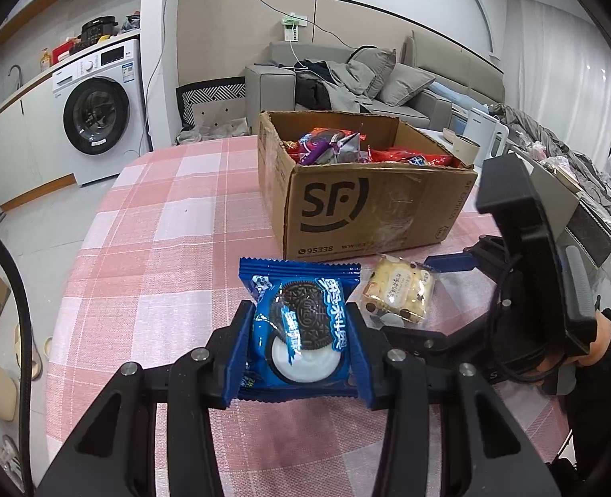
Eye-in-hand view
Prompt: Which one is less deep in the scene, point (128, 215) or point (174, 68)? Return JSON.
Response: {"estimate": "point (128, 215)"}

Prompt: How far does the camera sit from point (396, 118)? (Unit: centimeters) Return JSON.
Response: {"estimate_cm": 38.1}

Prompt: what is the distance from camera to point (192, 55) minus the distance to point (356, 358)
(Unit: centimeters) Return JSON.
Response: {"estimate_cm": 141.5}

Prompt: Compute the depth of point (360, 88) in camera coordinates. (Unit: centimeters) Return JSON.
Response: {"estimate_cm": 160.2}

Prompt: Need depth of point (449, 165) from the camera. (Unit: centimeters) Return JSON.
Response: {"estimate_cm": 27.4}

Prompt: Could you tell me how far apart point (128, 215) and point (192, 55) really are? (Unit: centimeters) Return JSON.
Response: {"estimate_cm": 213.2}

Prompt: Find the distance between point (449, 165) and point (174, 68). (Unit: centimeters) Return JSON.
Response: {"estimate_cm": 225.1}

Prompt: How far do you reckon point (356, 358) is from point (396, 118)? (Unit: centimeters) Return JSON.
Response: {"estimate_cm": 43.0}

